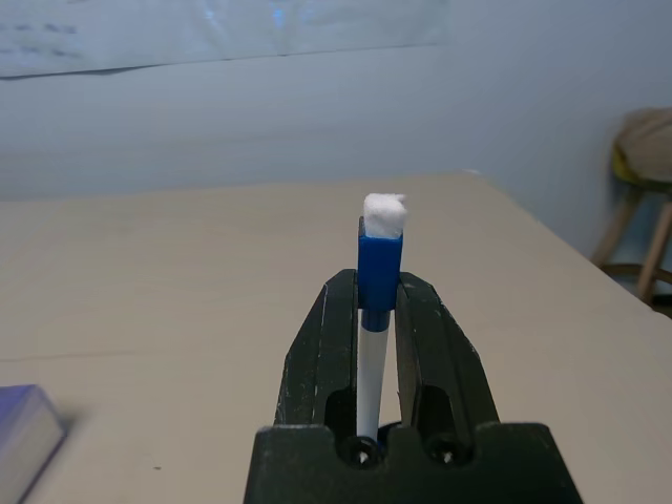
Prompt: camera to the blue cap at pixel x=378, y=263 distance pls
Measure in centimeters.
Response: Maybe 12.1 centimeters.

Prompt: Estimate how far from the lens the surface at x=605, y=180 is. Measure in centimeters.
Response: It's 144.5 centimeters away.

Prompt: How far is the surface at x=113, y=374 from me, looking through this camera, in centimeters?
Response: 42.0 centimeters from the camera.

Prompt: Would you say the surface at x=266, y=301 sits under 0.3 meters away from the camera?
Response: No.

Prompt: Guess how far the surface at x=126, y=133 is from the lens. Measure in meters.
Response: It's 1.337 meters away.

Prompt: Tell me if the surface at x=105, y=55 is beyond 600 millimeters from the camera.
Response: Yes.

